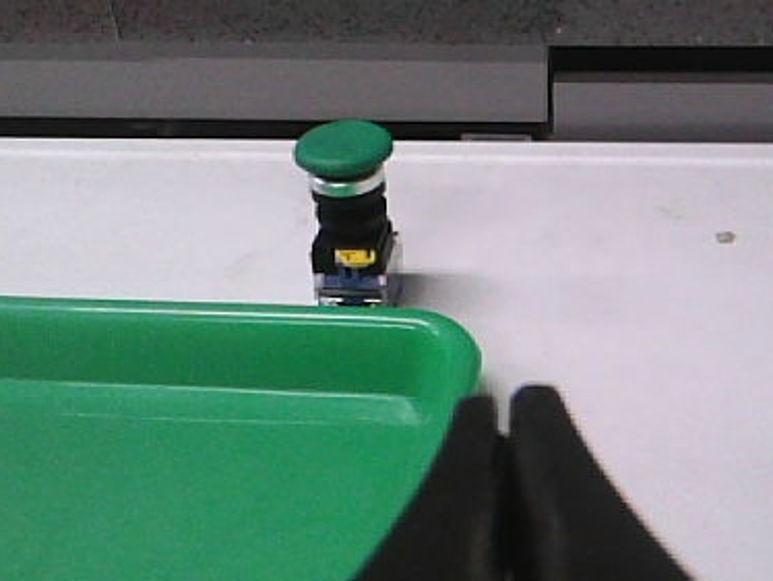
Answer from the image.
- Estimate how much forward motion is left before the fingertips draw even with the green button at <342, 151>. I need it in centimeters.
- approximately 26.9 cm
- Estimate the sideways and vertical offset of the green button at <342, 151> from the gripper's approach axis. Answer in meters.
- 0.064 m to the left, 0.051 m down
